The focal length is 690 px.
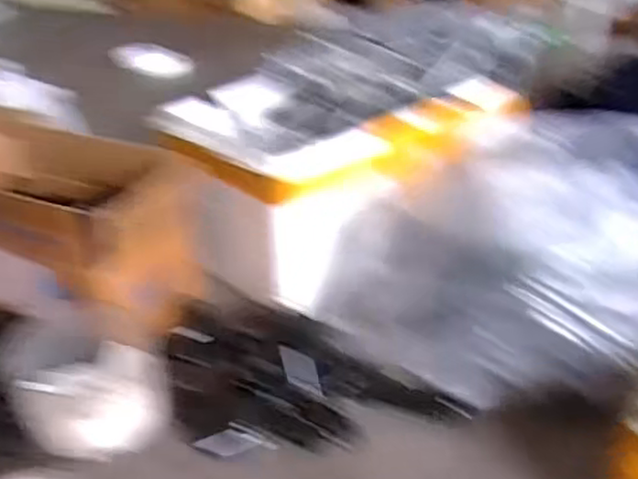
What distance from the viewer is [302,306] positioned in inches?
26.13

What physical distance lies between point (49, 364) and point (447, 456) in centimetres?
33.9

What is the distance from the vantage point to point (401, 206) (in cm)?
58.4

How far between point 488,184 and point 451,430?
0.19 meters

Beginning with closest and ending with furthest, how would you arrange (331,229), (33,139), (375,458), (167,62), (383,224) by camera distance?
(375,458)
(383,224)
(331,229)
(33,139)
(167,62)

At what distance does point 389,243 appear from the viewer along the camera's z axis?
0.58 m

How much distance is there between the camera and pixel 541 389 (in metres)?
0.54

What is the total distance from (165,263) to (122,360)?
119 mm

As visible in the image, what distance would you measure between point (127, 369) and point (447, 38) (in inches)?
19.25

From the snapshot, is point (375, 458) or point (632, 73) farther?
point (632, 73)

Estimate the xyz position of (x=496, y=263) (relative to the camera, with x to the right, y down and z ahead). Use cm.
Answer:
(13.1, 2.0, 52.9)

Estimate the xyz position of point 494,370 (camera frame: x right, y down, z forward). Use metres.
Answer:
(0.134, 0.103, 0.539)

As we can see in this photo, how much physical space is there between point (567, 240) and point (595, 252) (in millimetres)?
22

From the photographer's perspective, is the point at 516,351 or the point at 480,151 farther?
the point at 480,151

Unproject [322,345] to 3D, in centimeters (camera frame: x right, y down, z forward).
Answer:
(0.2, 9.6, 61.2)

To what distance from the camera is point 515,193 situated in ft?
1.77

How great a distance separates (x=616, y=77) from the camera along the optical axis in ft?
3.13

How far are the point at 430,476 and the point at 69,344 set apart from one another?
32.0cm

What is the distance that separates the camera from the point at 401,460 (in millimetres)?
521

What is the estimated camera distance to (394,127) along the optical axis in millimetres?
693

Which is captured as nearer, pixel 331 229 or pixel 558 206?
pixel 558 206

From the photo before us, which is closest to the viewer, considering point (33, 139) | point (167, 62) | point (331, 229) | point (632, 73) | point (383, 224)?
point (383, 224)

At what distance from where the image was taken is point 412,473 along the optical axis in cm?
51.2
